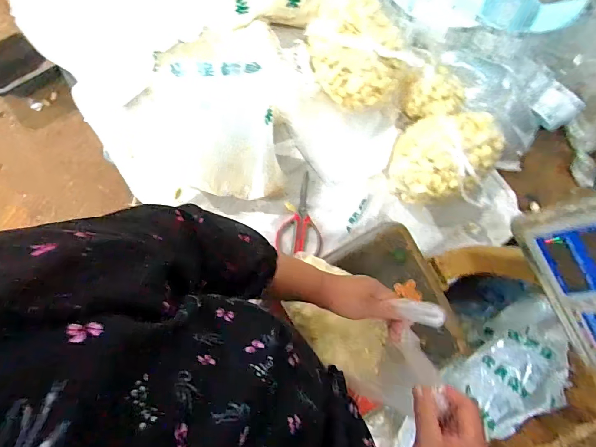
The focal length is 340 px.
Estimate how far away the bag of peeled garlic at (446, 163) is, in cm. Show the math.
Endpoints: (390, 157), (500, 157)
Actual size ≈ 23.0 cm
Apparent size = 500 - 390 = 110 px
Distance = focal length × actual size / apparent size = 340 × 23.0 / 110 = 71.1 cm
